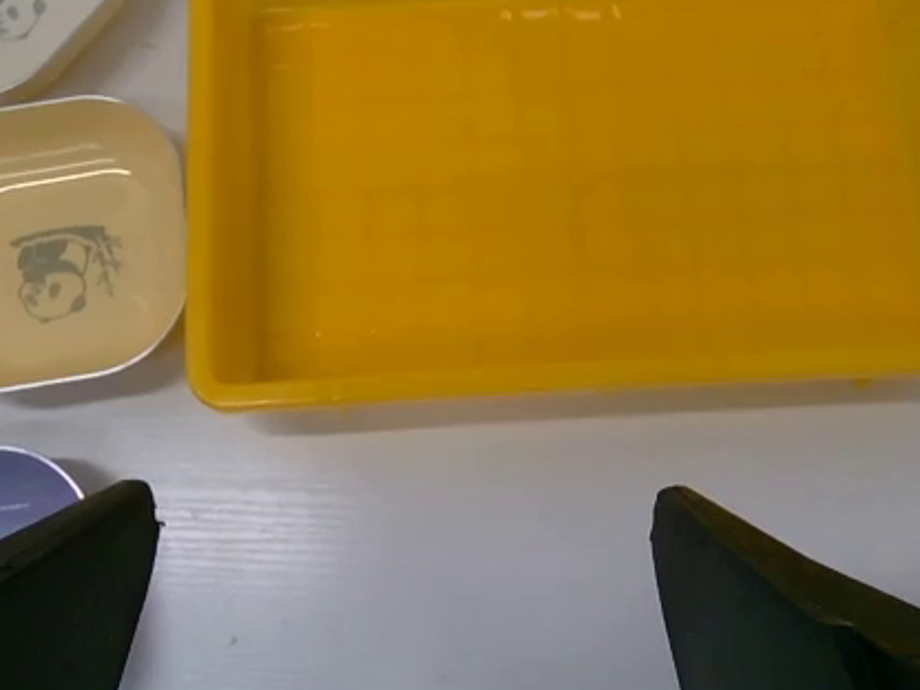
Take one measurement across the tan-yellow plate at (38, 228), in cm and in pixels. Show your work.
Physical size ≈ 13.8 cm
Opposite edges: (20, 107), (54, 381)
Apparent size = √((54 - 20)² + (381 - 107)²) = 276 px
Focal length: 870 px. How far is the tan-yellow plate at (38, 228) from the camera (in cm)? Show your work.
Depth = focal length · physical size / apparent size = 870 · 13.8 / 276 = 43.5 cm
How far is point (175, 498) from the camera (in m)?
0.419
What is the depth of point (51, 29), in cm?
46.9
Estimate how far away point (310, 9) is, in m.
0.466
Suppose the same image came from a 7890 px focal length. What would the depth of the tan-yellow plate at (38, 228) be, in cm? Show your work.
Depth = focal length · physical size / apparent size = 7890 · 13.8 / 276 = 394.5 cm
